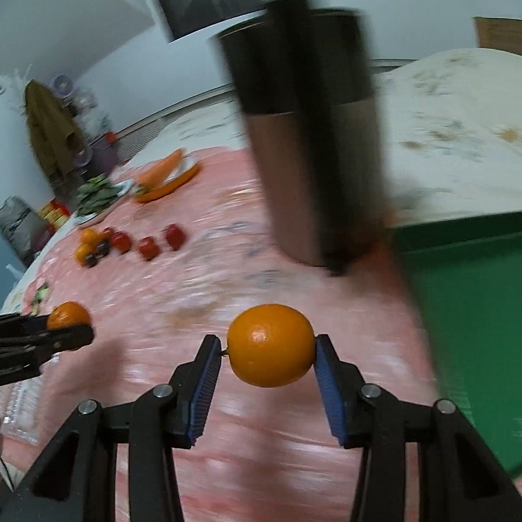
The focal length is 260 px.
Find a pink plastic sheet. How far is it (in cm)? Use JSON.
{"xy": [267, 472], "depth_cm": 11.8}
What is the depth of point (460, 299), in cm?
17.3
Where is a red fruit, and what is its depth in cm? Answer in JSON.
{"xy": [175, 235], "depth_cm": 32.1}
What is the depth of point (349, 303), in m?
0.204
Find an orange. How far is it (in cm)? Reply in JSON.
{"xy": [272, 343], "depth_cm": 10.2}
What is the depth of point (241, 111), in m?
0.191
